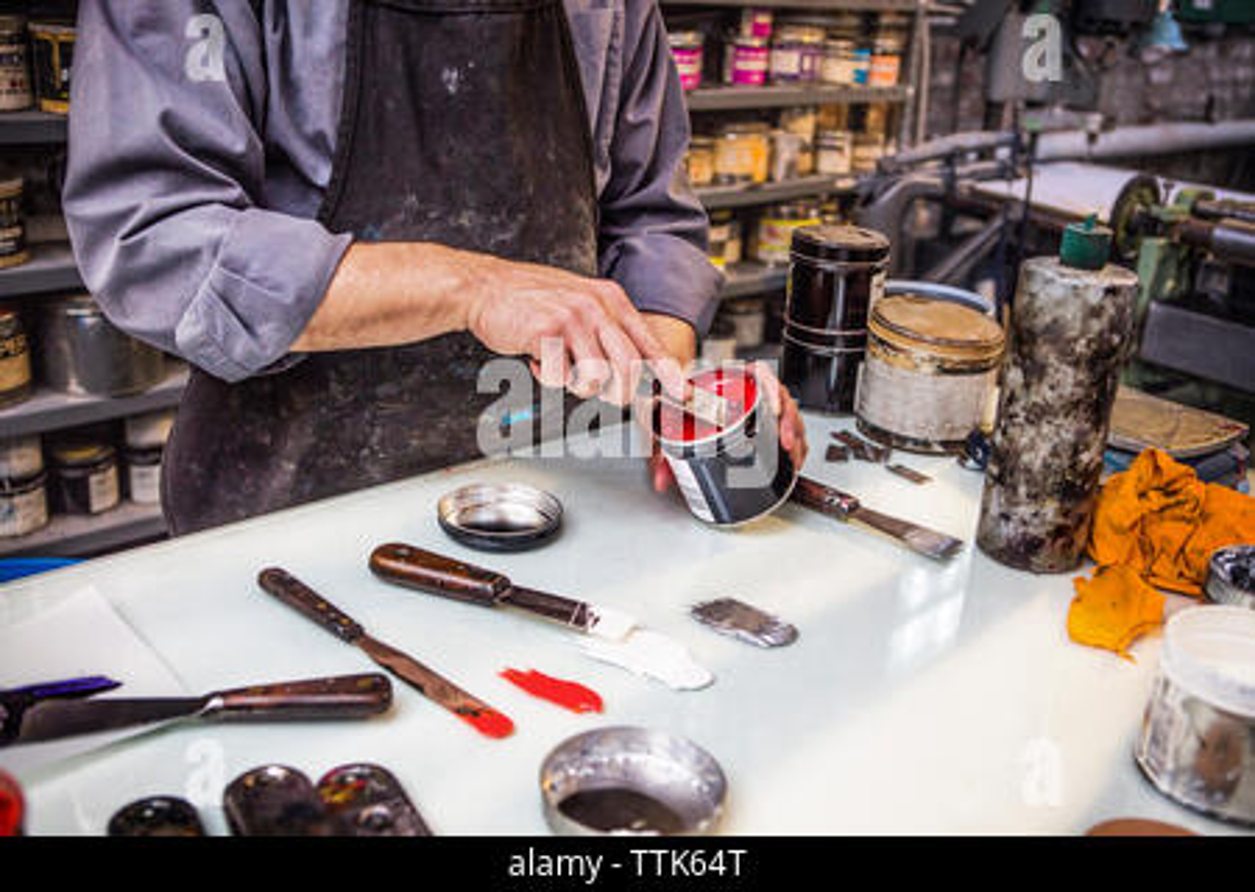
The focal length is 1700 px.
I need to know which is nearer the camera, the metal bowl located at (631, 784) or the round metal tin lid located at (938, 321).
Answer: The metal bowl.
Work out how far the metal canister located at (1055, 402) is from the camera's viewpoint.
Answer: 1.26 meters.
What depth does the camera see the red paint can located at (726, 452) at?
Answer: 1.28 meters.
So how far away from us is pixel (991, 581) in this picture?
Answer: 1.30 meters.
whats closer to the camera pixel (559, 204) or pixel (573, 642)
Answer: Pixel (573, 642).
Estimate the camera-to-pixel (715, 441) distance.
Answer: 1.26 meters.
